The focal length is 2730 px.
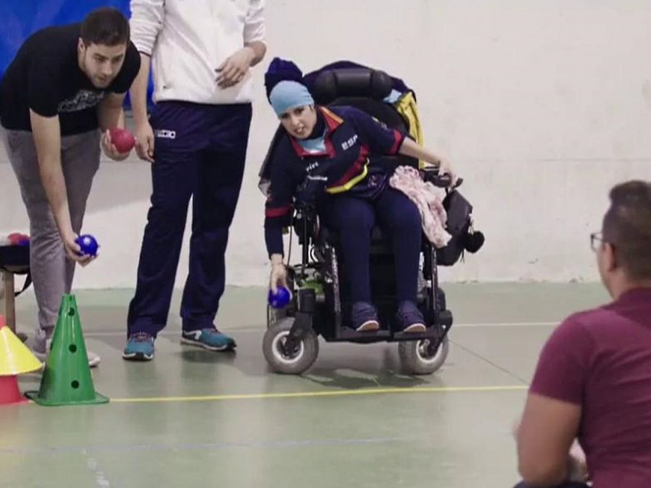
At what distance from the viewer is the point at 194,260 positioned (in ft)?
33.2

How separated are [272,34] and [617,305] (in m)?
9.35

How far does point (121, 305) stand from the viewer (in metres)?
12.5

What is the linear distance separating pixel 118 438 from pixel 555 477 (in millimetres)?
3567

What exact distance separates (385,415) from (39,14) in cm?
475

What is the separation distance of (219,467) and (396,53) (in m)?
6.76

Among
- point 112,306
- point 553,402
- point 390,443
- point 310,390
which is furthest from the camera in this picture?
point 112,306

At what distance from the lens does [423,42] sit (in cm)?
1364

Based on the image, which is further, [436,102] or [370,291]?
[436,102]

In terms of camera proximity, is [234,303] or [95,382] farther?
[234,303]

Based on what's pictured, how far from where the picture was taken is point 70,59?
866cm

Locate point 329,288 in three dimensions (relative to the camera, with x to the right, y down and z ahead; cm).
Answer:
(1, 15, 905)

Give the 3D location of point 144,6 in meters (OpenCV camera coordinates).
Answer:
(-0.64, -0.84, 9.62)

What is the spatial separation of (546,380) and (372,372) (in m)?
5.47

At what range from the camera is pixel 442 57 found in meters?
13.7

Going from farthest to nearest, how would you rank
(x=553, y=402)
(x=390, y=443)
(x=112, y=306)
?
(x=112, y=306)
(x=390, y=443)
(x=553, y=402)

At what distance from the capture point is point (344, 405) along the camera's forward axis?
850cm

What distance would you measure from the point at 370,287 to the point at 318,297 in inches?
8.5

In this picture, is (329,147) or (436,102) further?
(436,102)

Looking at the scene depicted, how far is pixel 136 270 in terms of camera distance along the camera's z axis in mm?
13409

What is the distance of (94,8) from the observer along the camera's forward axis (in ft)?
41.6

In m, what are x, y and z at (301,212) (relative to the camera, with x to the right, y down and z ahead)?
(-0.08, -0.11, 9.26)

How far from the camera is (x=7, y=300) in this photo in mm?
10321
